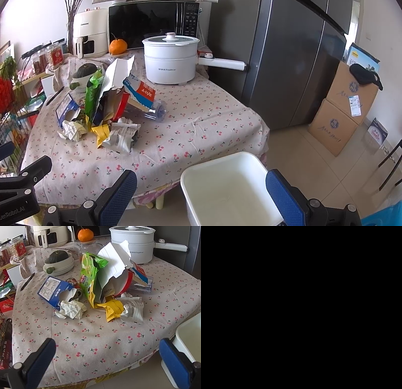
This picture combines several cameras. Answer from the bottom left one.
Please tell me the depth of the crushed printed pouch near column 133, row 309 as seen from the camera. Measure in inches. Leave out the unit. 12.1
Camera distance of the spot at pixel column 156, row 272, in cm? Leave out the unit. 49.4
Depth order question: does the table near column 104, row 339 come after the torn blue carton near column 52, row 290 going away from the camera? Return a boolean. false
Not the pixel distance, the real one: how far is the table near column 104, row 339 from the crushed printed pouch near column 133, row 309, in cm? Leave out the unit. 10.5
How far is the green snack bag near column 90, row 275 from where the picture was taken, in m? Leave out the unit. 0.329
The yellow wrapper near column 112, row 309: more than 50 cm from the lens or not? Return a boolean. false
